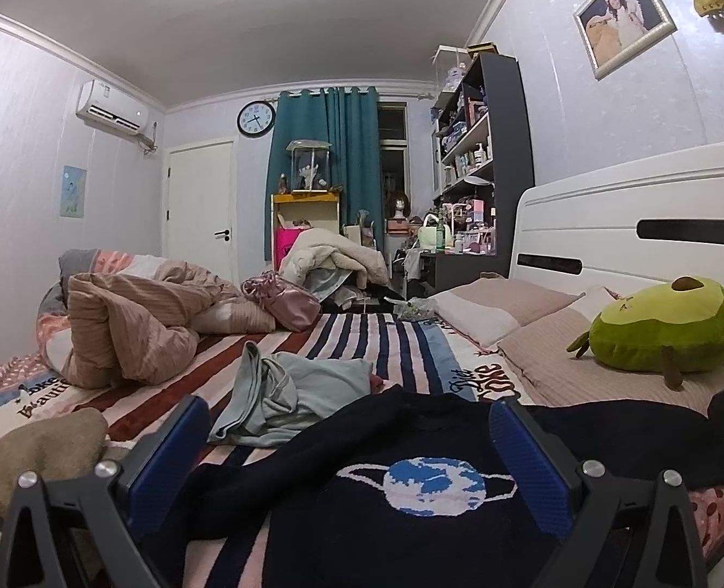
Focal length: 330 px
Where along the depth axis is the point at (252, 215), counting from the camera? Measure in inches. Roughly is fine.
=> 125in
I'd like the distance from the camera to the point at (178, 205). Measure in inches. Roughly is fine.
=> 124in
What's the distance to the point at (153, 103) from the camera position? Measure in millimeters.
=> 2671mm
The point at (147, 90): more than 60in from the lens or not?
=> yes
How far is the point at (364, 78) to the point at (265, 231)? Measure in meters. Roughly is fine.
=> 1.92m
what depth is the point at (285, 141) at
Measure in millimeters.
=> 2979mm
